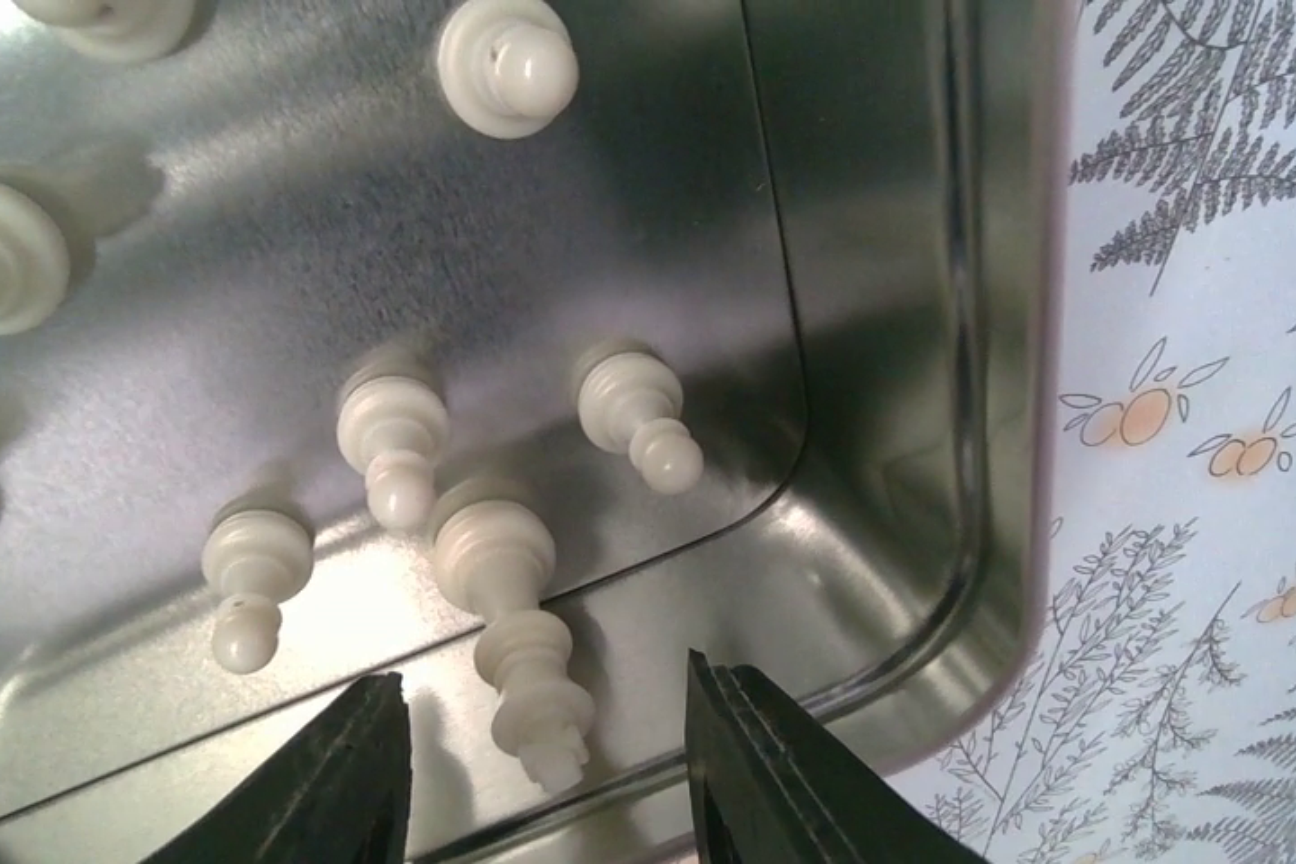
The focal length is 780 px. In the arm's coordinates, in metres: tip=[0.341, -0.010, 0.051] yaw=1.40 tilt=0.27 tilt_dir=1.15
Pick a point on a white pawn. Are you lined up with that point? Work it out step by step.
White pawn: pixel (256, 557)
Going straight down, the gripper lands at: (564, 713)
Gap right in the image ≈ -0.038 m
Gap up in the image ≈ 0.007 m
Image right, in the arm's axes = (cos(yaw), sin(yaw)) = (cos(1.40), sin(1.40)) = (0.170, 0.985)
Image up, in the arm's axes = (-sin(yaw), cos(yaw)) = (-0.985, 0.170)
Move = gap right · image right + gap up · image up = -0.038 · (0.170, 0.985) + 0.007 · (-0.985, 0.170) = (-0.013, -0.036) m
New position = tip + move = (0.341, -0.010) + (-0.013, -0.036) = (0.328, -0.046) m
Length of the move = √((-0.013)² + (-0.036)²) = 0.038 m
Lined up (within 0.02 m)? 0.038 ≥ 0.02, so no
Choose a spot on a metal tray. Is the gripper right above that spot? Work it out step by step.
Metal tray: pixel (771, 211)
Going straight down, the gripper lands at: (564, 713)
Gap right in the image ≈ 0.041 m
Gap up in the image ≈ 0.050 m
Image right, in the arm's axes = (cos(yaw), sin(yaw)) = (cos(1.40), sin(1.40)) = (0.170, 0.985)
Image up, in the arm's axes = (-sin(yaw), cos(yaw)) = (-0.985, 0.170)
Move = gap right · image right + gap up · image up = 0.041 · (0.170, 0.985) + 0.050 · (-0.985, 0.170) = (-0.042, 0.049) m
New position = tip + move = (0.341, -0.010) + (-0.042, 0.049) = (0.299, 0.039) m
Length of the move = √((-0.042)² + 0.049²) = 0.065 m
Lined up (within 0.02 m)? 0.065 ≥ 0.02, so no
